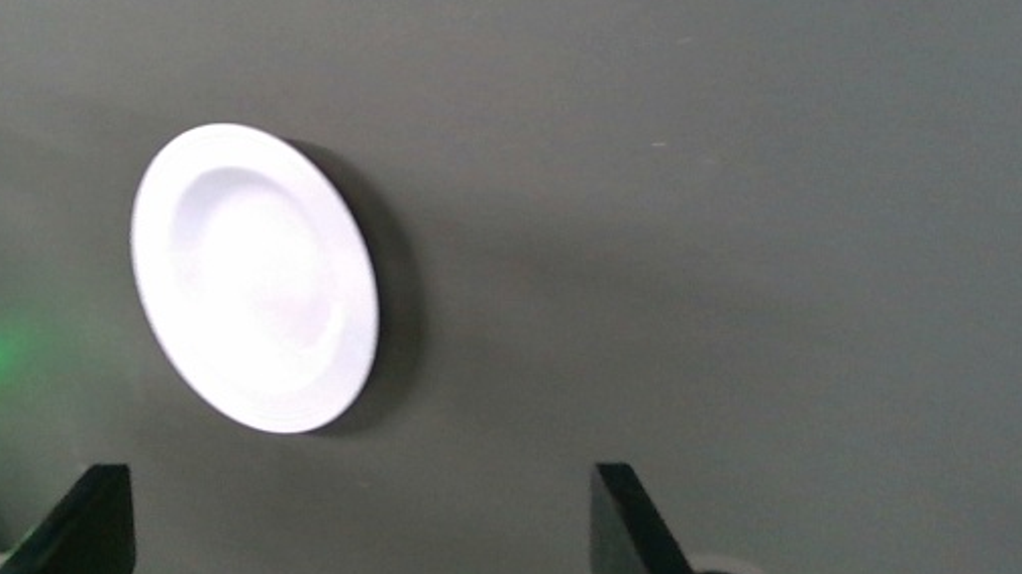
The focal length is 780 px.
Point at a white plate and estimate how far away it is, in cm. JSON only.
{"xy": [251, 257], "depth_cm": 56.3}
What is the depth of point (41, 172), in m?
0.690
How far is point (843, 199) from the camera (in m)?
0.360
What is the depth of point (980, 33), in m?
0.319
